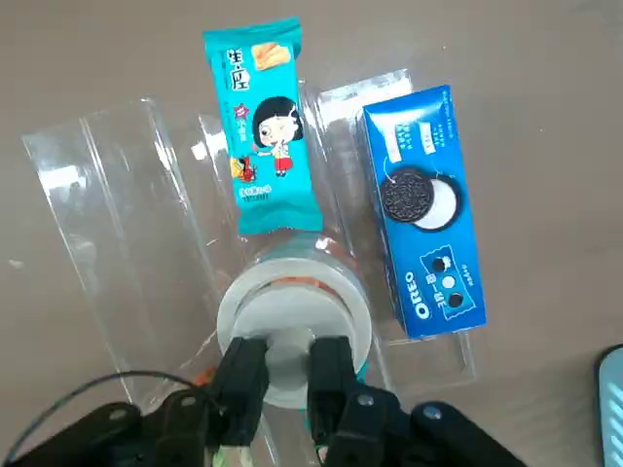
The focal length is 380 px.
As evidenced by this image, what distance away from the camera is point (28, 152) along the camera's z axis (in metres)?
0.34

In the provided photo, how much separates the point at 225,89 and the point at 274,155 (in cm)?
4.6

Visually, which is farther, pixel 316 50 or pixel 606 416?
pixel 606 416

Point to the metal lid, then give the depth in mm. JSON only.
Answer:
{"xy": [292, 313], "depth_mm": 161}

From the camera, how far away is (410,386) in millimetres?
383

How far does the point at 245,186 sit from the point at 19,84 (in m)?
0.27

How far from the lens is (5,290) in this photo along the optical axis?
0.37 metres

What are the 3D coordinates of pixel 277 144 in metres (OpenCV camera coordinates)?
(-0.021, -0.054, 0.218)

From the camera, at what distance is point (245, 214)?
9.19 inches

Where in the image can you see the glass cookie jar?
[341,272]

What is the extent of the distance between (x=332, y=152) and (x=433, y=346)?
8.48 inches

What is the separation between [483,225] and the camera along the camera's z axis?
0.35 meters

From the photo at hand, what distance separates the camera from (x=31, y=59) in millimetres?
328

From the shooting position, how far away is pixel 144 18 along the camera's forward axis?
32.1cm

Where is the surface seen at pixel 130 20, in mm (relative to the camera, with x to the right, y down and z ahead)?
(-158, -187, 321)

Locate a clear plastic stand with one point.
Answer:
(118, 203)

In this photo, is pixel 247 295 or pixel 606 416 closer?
pixel 247 295

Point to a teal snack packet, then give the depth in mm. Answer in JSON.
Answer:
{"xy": [261, 126], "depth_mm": 217}

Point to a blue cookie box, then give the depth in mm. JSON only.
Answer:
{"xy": [427, 209], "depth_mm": 265}

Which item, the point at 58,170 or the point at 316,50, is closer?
the point at 316,50

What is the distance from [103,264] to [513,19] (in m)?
0.43

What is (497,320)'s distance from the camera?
0.37 metres
